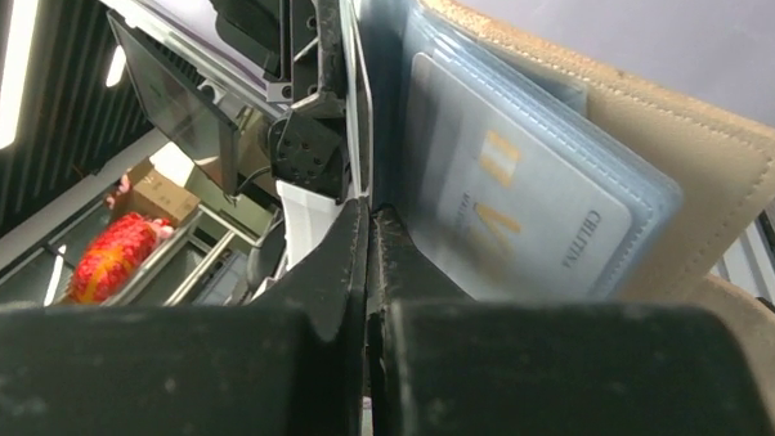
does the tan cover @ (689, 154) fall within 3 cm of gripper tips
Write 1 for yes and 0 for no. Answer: 0
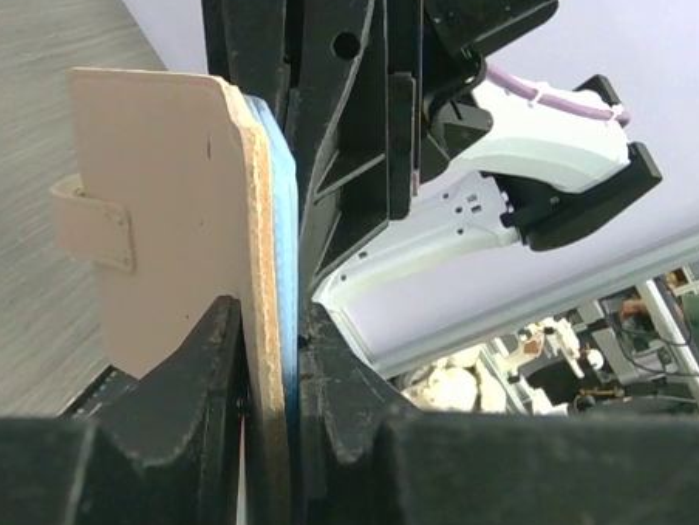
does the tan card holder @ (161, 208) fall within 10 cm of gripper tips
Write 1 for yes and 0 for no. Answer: 1
